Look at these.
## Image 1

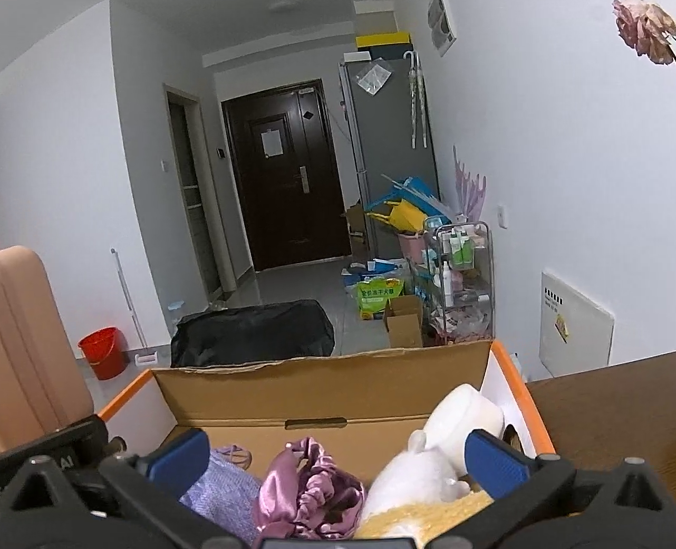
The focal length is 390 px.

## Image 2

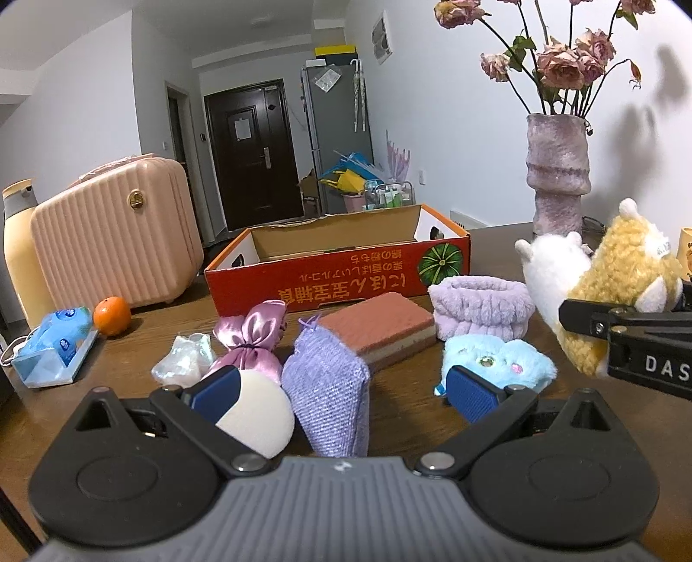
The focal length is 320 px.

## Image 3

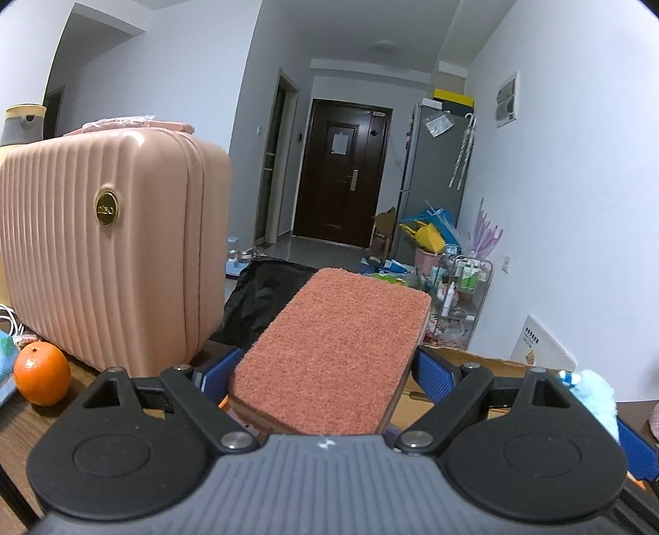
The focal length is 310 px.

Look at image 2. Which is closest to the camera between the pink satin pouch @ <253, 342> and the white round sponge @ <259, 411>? white round sponge
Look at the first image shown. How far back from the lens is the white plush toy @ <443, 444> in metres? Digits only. 0.22
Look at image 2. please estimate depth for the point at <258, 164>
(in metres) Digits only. 4.39
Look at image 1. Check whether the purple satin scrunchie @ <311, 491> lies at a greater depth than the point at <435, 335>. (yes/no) no
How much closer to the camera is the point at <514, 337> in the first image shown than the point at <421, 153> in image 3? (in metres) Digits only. 0.96
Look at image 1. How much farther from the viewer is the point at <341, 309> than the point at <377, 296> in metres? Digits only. 0.46
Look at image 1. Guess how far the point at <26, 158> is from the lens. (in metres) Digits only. 2.21
